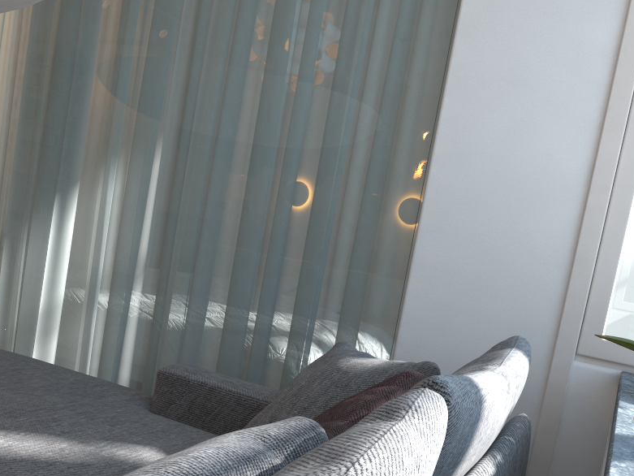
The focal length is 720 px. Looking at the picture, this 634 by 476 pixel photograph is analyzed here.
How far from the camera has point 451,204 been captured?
216 centimetres

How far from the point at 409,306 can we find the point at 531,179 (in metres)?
0.50

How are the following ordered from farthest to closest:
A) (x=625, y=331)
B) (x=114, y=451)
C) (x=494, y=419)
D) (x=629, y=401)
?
(x=625, y=331), (x=114, y=451), (x=629, y=401), (x=494, y=419)

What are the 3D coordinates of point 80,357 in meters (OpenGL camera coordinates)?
(-0.91, -0.46, -2.70)

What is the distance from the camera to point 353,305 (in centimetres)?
227

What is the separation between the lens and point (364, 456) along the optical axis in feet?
2.07

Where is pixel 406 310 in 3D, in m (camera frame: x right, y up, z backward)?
(0.27, -0.22, -2.20)

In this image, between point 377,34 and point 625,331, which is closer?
point 377,34

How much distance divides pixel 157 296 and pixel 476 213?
1165 mm

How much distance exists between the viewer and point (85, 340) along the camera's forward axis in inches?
106

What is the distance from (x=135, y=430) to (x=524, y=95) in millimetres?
1420

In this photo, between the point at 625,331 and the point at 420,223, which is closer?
the point at 420,223

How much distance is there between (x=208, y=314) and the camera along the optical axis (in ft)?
8.13

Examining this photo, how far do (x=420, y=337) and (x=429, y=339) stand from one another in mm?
28

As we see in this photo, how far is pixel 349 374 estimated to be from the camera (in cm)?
174

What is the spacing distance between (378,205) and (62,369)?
1.19 metres

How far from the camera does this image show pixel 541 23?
2094 millimetres

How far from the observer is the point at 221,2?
8.25 feet

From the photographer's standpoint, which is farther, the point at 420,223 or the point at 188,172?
the point at 188,172

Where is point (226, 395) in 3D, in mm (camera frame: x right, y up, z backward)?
(-260, -450, -2018)

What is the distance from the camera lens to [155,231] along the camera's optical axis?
2583mm

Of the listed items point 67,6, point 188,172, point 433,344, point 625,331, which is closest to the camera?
point 433,344

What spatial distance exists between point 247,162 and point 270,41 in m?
0.40
